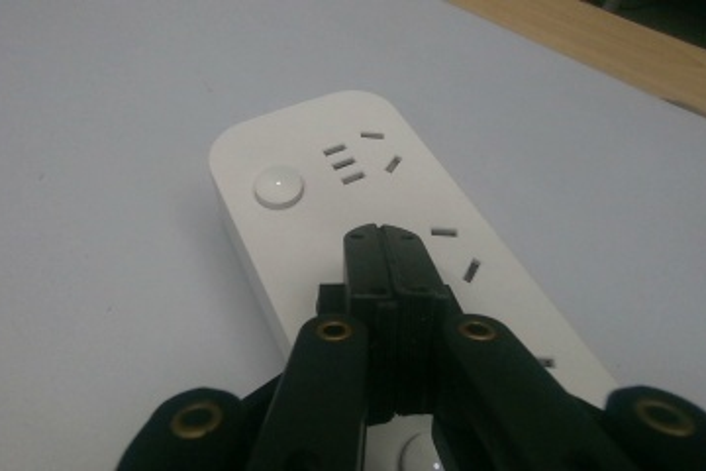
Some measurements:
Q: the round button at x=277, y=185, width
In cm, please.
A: 1.4 centimeters
